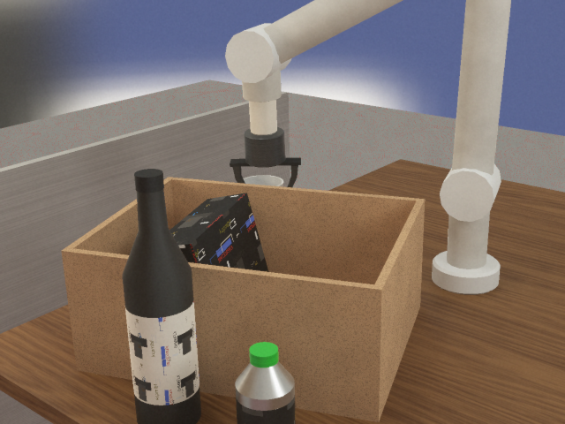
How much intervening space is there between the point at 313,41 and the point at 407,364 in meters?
0.489

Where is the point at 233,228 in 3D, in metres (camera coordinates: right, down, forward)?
(-0.067, 0.022, 1.103)

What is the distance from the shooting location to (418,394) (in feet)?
3.209

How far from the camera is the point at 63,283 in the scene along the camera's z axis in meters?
1.649

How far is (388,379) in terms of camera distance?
0.970 m

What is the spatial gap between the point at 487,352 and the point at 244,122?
1.056 meters

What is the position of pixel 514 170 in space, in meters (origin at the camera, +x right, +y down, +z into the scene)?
(1.362, -0.247, 4.712)

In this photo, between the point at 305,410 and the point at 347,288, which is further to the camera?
the point at 305,410

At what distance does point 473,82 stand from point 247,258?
0.404 meters

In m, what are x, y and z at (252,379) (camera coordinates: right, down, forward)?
(-0.030, 0.172, 0.822)

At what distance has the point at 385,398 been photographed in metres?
0.958

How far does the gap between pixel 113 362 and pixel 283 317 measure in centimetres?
25.1

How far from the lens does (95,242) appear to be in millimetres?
1043

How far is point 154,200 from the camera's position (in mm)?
839

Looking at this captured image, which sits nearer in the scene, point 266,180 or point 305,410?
point 305,410

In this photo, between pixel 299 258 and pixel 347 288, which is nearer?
pixel 347 288

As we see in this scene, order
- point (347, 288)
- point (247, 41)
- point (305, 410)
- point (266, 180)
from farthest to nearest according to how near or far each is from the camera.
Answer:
point (266, 180) → point (247, 41) → point (305, 410) → point (347, 288)

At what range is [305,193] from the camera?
3.860ft

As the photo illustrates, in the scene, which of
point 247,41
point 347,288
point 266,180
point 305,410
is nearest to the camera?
point 347,288

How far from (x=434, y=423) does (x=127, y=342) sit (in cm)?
38.6

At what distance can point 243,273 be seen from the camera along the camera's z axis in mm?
915

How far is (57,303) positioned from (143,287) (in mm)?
868

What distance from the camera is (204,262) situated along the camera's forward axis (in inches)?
39.83
